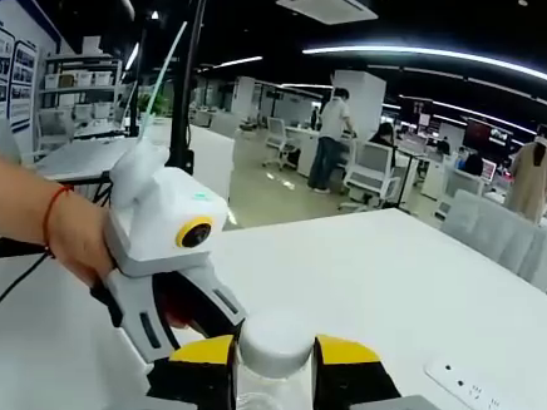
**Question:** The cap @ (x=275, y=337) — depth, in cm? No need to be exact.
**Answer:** approximately 10 cm

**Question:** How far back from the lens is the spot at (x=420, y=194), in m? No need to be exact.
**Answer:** approximately 4.75 m

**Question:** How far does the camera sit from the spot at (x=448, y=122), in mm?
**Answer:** approximately 4613 mm

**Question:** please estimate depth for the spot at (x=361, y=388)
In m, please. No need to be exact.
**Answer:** approximately 0.06 m

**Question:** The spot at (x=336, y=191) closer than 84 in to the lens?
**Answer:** no

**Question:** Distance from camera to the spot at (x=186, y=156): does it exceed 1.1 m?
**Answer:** no

